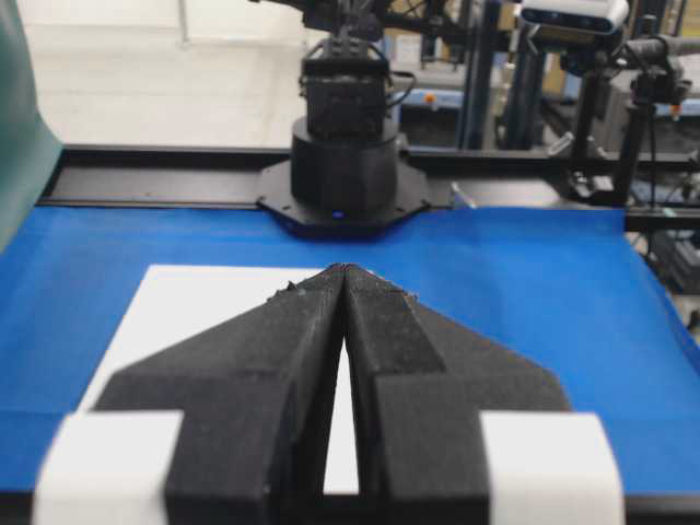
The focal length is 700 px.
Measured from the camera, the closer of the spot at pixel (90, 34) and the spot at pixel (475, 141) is the spot at pixel (475, 141).
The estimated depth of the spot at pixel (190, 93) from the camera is three hundred forty centimetres.
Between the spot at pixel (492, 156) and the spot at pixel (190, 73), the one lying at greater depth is the spot at pixel (190, 73).
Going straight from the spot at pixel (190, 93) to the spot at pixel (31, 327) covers two hundred ninety-six centimetres.
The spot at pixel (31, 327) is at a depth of sixty centimetres.
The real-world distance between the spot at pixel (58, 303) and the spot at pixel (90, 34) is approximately four hundred fourteen centimetres.
